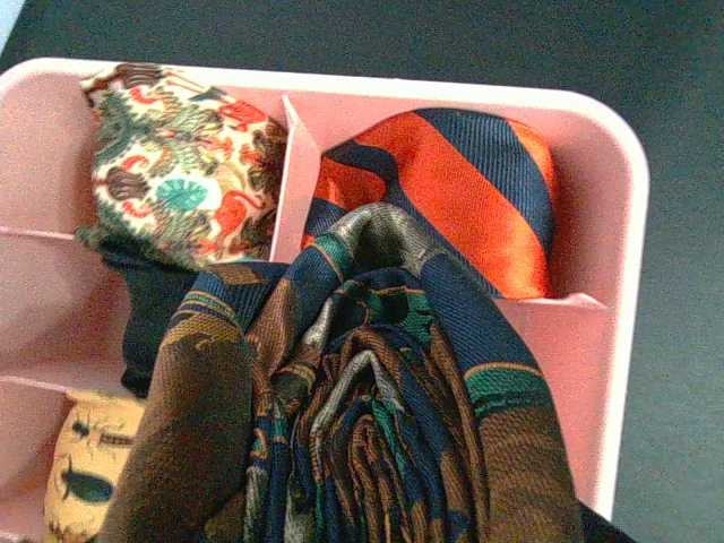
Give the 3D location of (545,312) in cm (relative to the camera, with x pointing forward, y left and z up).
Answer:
(16.4, -6.8, -1.4)

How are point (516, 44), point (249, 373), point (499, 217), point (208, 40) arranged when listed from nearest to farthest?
point (249, 373), point (499, 217), point (516, 44), point (208, 40)

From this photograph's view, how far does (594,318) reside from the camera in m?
0.138

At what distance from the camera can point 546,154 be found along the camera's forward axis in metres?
0.142

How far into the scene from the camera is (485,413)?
6.5 centimetres

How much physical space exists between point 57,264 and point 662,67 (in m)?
0.290

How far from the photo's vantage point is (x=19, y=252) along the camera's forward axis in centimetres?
17.8

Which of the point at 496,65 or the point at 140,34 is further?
the point at 140,34

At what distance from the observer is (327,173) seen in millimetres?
178

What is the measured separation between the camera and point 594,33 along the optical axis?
0.210 metres

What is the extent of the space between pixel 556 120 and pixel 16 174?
0.638 ft

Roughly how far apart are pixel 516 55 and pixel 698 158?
0.316 ft

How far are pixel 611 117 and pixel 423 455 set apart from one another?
11.3 cm

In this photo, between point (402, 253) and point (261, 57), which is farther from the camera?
point (261, 57)

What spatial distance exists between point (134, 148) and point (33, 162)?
0.190 ft

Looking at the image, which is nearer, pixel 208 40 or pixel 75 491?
pixel 75 491

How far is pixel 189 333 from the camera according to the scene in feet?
0.251

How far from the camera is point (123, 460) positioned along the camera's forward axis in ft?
0.517

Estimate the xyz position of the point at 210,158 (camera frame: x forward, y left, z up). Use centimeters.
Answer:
(14.9, 5.1, 3.9)

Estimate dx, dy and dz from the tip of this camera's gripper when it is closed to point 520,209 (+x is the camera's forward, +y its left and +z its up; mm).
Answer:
(42, -49, 53)

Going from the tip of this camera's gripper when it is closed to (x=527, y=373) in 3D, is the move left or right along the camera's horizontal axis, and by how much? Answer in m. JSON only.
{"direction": "right", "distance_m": 0.025}

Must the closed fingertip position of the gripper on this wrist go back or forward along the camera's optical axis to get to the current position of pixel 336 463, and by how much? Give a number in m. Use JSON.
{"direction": "back", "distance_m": 0.026}

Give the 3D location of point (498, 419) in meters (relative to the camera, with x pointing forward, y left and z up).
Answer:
(0.064, -0.020, -0.021)

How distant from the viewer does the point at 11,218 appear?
17.1 centimetres

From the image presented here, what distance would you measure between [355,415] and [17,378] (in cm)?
17.0

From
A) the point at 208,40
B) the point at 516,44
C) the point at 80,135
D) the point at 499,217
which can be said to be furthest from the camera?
the point at 208,40

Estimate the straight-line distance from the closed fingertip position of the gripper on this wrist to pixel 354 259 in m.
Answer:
0.037
